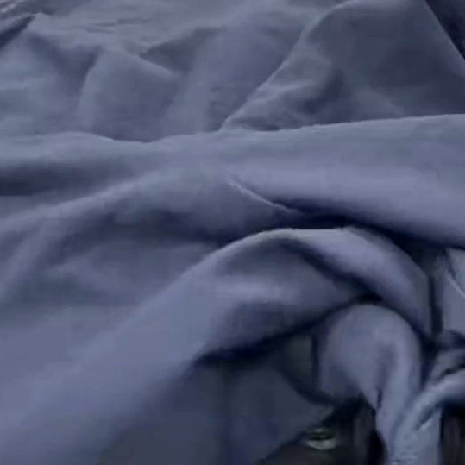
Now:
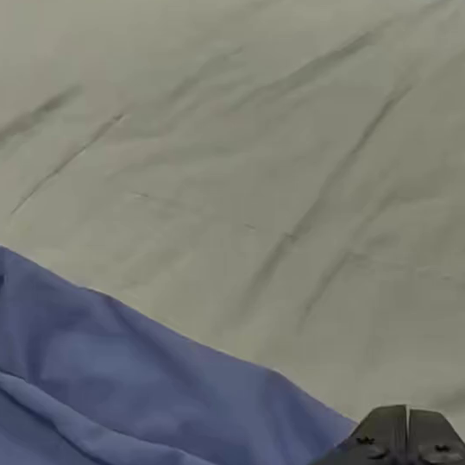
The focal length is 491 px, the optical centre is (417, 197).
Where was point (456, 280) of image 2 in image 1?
hidden
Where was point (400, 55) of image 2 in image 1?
out of view
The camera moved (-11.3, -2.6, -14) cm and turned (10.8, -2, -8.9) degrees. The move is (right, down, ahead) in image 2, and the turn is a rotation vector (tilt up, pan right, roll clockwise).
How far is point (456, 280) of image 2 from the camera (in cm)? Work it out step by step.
In image 1: hidden, so can't triangulate
Depth by eye ~ 30.8 cm
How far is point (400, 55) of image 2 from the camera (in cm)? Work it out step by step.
In image 1: out of view, so can't triangulate
Depth by eye ~ 56.7 cm
